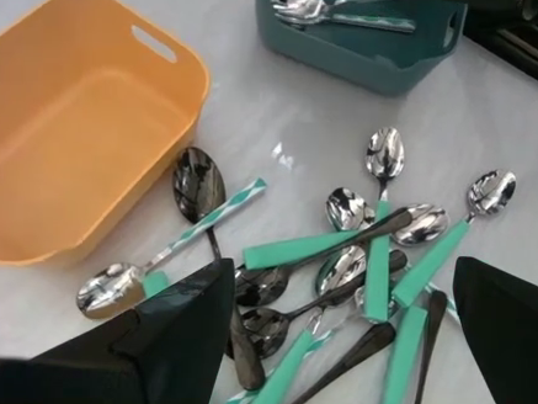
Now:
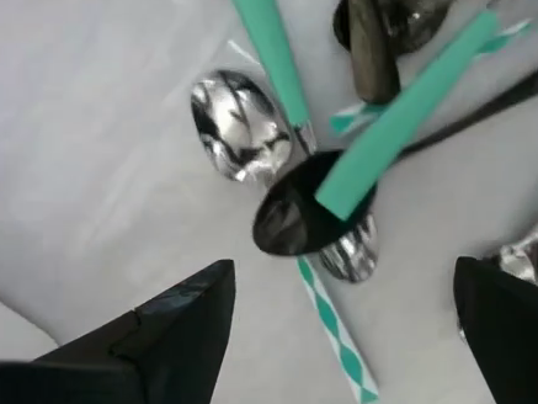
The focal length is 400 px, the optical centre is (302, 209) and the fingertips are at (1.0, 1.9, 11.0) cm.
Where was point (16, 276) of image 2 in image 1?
out of view
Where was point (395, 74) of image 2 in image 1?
[262, 369]
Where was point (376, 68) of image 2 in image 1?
[250, 365]
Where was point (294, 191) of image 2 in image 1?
out of view
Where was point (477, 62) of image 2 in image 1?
[307, 357]
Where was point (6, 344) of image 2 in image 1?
out of view
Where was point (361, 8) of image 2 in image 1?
[238, 335]
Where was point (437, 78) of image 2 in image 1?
[286, 369]
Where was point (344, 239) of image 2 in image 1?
out of view
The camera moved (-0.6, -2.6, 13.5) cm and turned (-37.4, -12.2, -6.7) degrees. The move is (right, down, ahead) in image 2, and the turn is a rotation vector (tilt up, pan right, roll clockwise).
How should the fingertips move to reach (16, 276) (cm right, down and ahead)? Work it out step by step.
In image 1: out of view, so can't triangulate
Depth: about 22.8 cm
Right of the camera: about -16.5 cm
Down from the camera: about 3.9 cm
From the fingertips = (right, down, depth) - fingertips = (-16.5, 3.9, 22.8) - (1.0, 1.9, 11.0) = (-17.5, 2.0, 11.8) cm
Would closing now pinch that exact spot? no
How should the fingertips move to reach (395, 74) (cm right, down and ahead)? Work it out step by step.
In image 1: (262, 369)
Lens distortion: small
With the camera's turn undone = (262, 369) rotated by (37.4, 12.2, 6.7) degrees = (348, 96)
Shift in x = 348 - 395 = -47 px
Pixels from centre = 348 - 302 = 46 px
Depth = (focal length * move right - pixels from centre * move ahead) / shift = (400 * (-0.6) - 46 * 13.5) / (-47) = (-240 - 621) / (-47) = -861 / (-47) = 18.3 cm
Right of the camera = (x - centre x) * depth / focal length = (395 - 302) * 18.3 / 400 = 4.3 cm
Down from the camera = (y - centre y) * depth / focal length = (74 - 209) * 18.3 / 400 = -6.2 cm
From the fingertips = (right, down, depth) - fingertips = (4.3, -6.2, 18.3) - (1.0, 1.9, 11.0) = (3.3, -8.1, 7.3) cm
Would closing now pinch that exact spot? no
